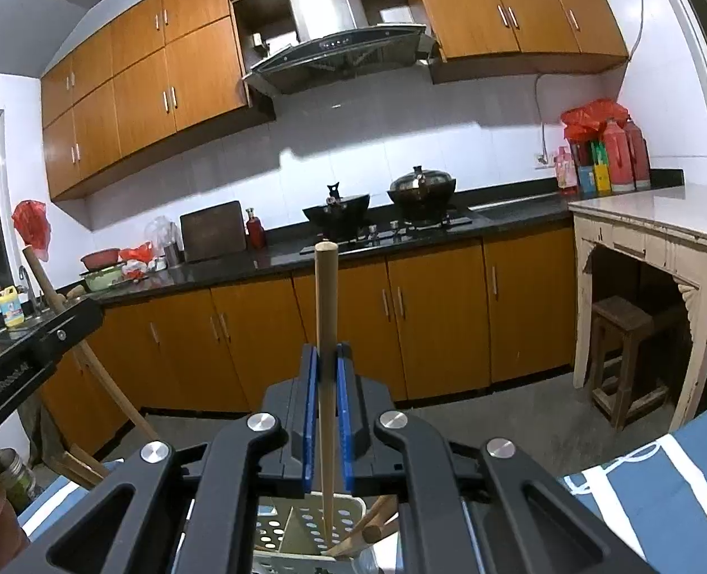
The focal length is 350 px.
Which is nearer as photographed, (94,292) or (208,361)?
(208,361)

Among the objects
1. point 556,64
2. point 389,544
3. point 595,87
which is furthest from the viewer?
point 595,87

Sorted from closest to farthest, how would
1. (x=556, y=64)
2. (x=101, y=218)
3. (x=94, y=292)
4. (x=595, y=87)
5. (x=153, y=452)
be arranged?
(x=153, y=452), (x=556, y=64), (x=595, y=87), (x=94, y=292), (x=101, y=218)

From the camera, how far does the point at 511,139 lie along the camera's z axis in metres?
1.621

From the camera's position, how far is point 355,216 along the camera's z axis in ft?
4.899

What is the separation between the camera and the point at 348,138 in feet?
5.648

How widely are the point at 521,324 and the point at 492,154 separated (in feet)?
3.027

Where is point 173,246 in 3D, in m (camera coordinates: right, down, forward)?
(-1.104, -0.243, 1.911)

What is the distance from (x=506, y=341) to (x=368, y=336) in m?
0.593

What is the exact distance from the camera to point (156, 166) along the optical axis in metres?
1.874

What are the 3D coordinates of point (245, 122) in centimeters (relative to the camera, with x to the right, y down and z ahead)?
(-56.6, -87.2, 162.8)

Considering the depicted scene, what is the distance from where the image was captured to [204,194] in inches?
74.46

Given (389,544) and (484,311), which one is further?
(484,311)

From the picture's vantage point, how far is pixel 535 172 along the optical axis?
165.2cm

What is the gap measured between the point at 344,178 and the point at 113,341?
158.5cm

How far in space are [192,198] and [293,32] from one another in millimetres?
1175

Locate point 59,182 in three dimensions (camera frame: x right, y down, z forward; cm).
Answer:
(-194.2, -66.6, 159.1)

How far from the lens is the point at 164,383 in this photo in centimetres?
162.0

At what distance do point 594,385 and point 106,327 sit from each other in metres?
2.378

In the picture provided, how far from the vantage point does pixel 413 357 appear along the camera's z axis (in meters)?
1.418

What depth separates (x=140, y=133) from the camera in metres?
1.454

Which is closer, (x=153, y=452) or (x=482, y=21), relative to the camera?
(x=153, y=452)

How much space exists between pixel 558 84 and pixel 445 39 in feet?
2.766
